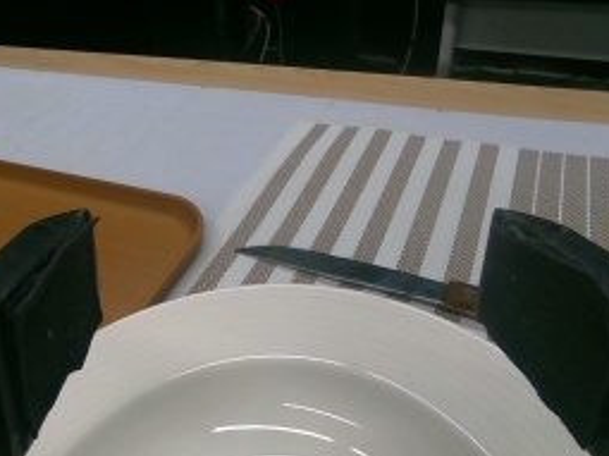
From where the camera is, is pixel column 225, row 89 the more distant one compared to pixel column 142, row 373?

Yes.

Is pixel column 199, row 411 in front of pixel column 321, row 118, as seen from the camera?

Yes.

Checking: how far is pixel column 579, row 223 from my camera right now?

Roughly 0.281 m.

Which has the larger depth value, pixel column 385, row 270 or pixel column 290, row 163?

Pixel column 290, row 163.

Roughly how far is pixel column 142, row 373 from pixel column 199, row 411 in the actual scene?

Roughly 0.025 m.

